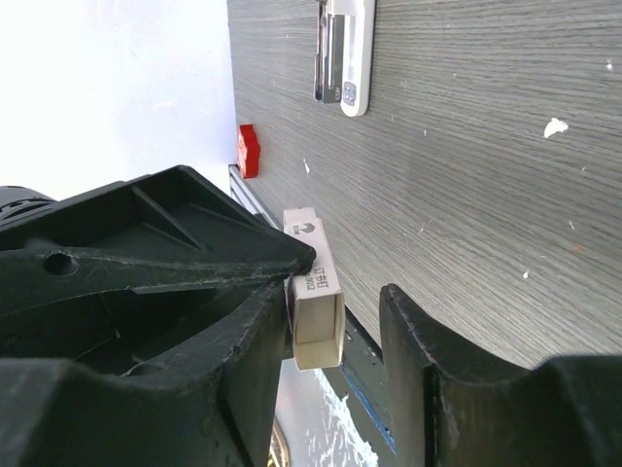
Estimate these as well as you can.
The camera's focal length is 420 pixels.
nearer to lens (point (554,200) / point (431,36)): point (554,200)
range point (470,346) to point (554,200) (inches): 4.0
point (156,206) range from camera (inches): 6.5
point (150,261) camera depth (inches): 5.6
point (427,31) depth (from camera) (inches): 8.3
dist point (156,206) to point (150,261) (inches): 1.2
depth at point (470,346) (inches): 3.3
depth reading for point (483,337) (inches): 8.2
